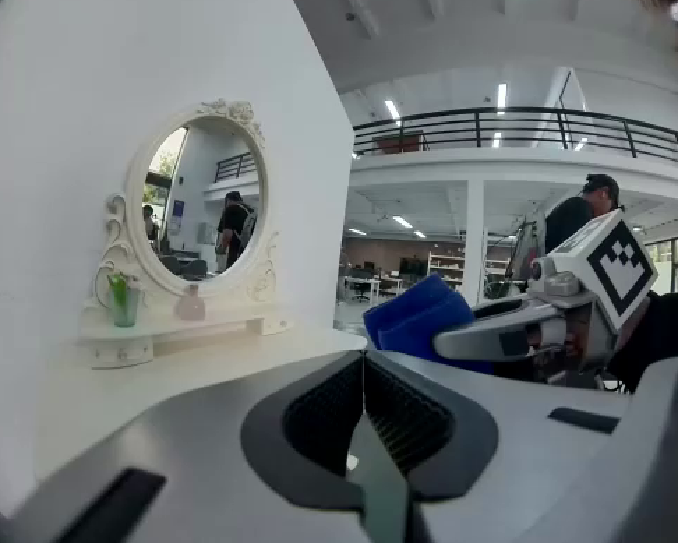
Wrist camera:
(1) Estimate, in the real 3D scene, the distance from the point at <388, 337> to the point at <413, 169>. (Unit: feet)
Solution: 10.8
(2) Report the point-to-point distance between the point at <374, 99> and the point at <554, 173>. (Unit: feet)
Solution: 14.2
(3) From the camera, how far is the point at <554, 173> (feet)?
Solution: 5.9
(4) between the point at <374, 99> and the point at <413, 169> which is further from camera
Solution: point at <374, 99>
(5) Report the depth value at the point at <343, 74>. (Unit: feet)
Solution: 10.6
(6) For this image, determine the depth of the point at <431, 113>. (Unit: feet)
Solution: 9.2
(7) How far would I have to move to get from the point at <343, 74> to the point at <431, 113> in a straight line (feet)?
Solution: 6.7
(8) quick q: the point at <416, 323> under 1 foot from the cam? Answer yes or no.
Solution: Yes.
